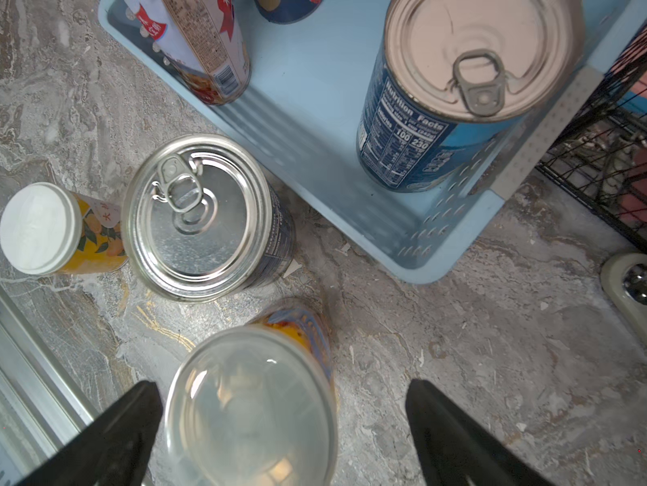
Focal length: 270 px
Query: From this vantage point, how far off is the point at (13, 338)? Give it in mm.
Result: Roughly 243 millimeters from the viewpoint.
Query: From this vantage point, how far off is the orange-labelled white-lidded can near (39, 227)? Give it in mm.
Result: Roughly 177 millimeters from the viewpoint.
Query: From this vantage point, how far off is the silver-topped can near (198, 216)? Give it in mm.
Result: Roughly 140 millimeters from the viewpoint.
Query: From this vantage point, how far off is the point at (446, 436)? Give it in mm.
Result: Roughly 85 millimeters from the viewpoint.
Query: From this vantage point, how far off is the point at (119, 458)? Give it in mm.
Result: Roughly 62 millimeters from the viewpoint.
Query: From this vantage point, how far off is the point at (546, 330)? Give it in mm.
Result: Roughly 235 millimeters from the viewpoint.
